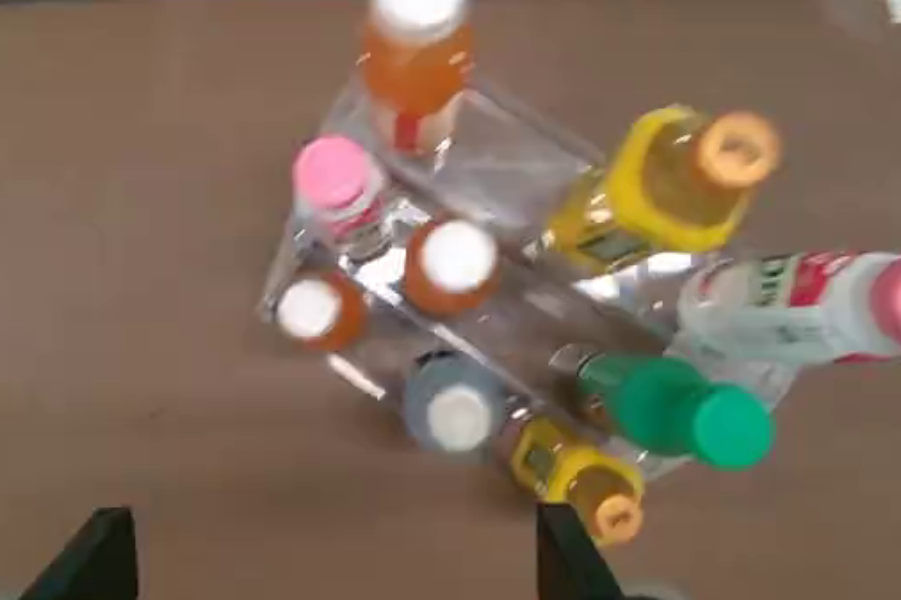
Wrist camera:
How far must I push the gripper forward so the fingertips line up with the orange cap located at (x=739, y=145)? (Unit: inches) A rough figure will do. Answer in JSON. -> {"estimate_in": 5}
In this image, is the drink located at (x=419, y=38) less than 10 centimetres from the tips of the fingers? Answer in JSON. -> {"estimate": false}
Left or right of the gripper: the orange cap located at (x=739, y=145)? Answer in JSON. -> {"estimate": "right"}
